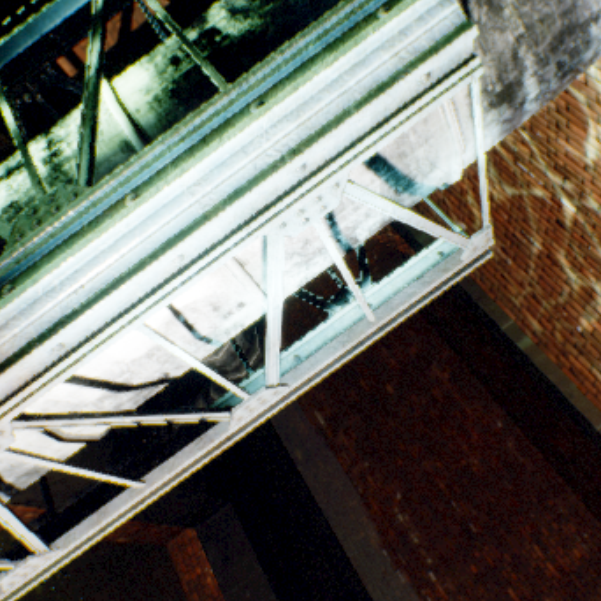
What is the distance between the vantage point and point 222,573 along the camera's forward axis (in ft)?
27.5

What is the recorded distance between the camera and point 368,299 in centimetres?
148

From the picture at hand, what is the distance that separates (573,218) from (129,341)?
3863mm

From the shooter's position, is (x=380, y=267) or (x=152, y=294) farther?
(x=380, y=267)

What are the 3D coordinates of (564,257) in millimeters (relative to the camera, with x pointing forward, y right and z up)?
(4556, 2107, 357)

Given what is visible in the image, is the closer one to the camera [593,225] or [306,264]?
[306,264]

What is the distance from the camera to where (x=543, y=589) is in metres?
9.02

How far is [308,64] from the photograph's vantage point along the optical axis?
2.67 ft

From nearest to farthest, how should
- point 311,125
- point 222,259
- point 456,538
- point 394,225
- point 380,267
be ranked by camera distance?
point 311,125
point 222,259
point 394,225
point 456,538
point 380,267

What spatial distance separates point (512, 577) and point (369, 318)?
9584mm

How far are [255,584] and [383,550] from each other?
9.06 feet

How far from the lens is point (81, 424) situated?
1023 mm

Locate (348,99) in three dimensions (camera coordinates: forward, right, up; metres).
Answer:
(0.81, 0.07, 0.29)

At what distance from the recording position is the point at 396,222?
276 inches

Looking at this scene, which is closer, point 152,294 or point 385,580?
point 152,294

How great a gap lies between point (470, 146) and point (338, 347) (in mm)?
525

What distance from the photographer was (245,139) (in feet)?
2.61

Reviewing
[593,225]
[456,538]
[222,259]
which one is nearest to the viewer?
[222,259]

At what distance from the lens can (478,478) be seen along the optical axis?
994cm

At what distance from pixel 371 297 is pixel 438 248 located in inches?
8.5

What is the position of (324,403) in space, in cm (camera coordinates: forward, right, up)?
(1138, 45, -204)

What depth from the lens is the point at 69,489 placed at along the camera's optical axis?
19.4ft

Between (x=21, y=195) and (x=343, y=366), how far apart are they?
10.7m
